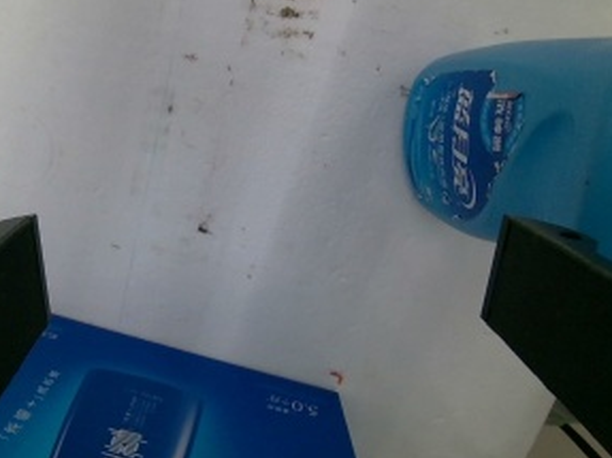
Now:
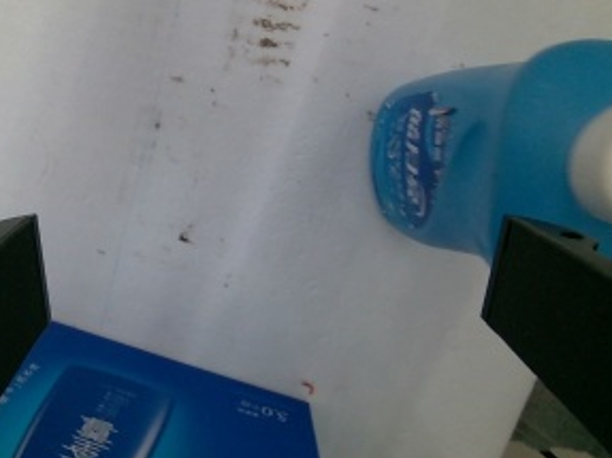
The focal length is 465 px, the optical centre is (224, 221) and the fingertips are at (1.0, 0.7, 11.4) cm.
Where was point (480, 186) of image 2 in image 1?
[561, 188]
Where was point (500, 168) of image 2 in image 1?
[595, 173]
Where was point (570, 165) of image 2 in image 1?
out of view
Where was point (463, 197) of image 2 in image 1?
[534, 196]
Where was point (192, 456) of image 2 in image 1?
out of view
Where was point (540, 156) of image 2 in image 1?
out of view
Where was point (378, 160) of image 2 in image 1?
[414, 141]
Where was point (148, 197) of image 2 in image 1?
[163, 186]
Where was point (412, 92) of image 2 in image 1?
[459, 69]
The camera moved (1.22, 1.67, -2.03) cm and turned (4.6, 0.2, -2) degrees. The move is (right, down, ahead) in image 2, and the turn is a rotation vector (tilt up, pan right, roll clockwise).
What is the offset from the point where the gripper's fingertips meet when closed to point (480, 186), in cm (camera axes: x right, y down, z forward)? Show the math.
Match in image 1: (561, 188)
Lens distortion: small
Corrected for the turn = (561, 188) rotated by (-4.6, -0.2, 2) degrees = (558, 237)
Disparity in x = 558 - 480 = 78 px
Pixels from centre = 558 - 224 = 334 px
Depth = (focal length × move right - pixels from centre × move ahead) / disparity = (465 × 1.22 - 334 × (-2.03)) / 78 = (567.3 - (-678.02)) / 78 = 1245.32 / 78 = 16.0 cm
Right of the camera = (x - centre x) × depth / focal length = (480 - 224) × 16.0 / 465 = 8.8 cm
Down from the camera = (y - centre y) × depth / focal length = (186 - 221) × 16.0 / 465 = -1.2 cm
From the fingertips = (right, down, depth) - fingertips = (8.8, -1.2, 16.0) - (1.0, 0.7, 11.4) = (7.8, -1.9, 4.6) cm
Between the fingers? no
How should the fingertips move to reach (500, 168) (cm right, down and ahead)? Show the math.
Match in image 1: (595, 173)
Lens distortion: small
Corrected for the turn = (595, 173) rotated by (-4.6, -0.2, 2) degrees = (592, 223)
Disparity in x = 592 - 500 = 92 px
Pixels from centre = 592 - 224 = 368 px
Depth = (focal length × move right - pixels from centre × move ahead) / disparity = (465 × 1.22 - 368 × (-2.03)) / 92 = (567.3 - (-747.04)) / 92 = 1314.34 / 92 = 14.3 cm
Right of the camera = (x - centre x) × depth / focal length = (500 - 224) × 14.3 / 465 = 8.5 cm
Down from the camera = (y - centre y) × depth / focal length = (168 - 221) × 14.3 / 465 = -1.6 cm
From the fingertips = (right, down, depth) - fingertips = (8.5, -1.6, 14.3) - (1.0, 0.7, 11.4) = (7.5, -2.3, 2.9) cm
Between the fingers? no
